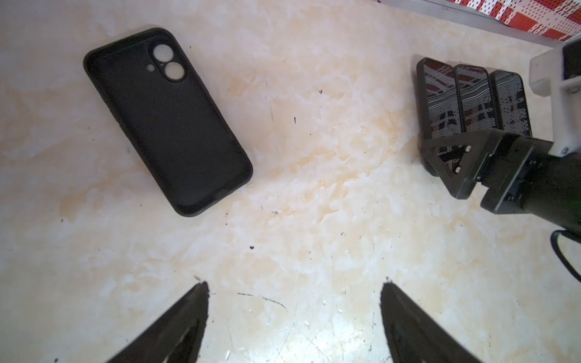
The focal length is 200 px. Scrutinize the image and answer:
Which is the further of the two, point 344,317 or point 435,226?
point 435,226

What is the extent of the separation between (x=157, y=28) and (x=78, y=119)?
9.8 cm

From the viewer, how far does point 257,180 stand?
201mm

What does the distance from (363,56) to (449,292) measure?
30.3 centimetres

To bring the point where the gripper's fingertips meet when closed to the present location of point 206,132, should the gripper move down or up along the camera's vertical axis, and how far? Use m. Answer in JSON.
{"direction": "up", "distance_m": 0.091}

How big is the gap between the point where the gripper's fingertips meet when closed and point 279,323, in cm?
12.4

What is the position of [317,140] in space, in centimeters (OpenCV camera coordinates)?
(2.7, -4.0, 22.7)

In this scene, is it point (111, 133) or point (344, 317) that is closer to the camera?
point (111, 133)

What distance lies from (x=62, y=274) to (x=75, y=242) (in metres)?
0.021

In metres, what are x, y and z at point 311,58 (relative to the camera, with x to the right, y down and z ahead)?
(0.021, -0.132, 0.239)

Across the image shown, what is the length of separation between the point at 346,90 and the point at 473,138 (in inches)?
5.43

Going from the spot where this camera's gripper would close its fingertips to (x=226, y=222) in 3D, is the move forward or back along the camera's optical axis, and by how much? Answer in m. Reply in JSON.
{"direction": "forward", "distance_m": 0.094}

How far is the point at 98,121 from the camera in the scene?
6.60 inches

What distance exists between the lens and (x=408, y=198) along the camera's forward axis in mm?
256

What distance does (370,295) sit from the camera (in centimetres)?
22.3

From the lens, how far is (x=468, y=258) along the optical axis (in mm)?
274

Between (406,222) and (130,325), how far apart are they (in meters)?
0.286

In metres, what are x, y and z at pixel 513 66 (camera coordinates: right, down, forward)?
(0.398, -0.192, 0.368)

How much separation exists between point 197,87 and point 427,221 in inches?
11.88

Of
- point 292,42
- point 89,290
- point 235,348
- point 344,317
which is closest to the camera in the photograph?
point 89,290

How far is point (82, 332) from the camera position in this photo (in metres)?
0.148

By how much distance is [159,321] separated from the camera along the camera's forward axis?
2.71 inches

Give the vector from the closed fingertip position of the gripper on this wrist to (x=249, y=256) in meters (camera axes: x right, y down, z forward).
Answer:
(-0.040, 0.017, 0.096)

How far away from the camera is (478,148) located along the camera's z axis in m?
0.193

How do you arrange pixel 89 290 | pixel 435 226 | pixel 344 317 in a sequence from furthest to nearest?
pixel 435 226 → pixel 344 317 → pixel 89 290

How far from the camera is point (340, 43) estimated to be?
10.02 inches
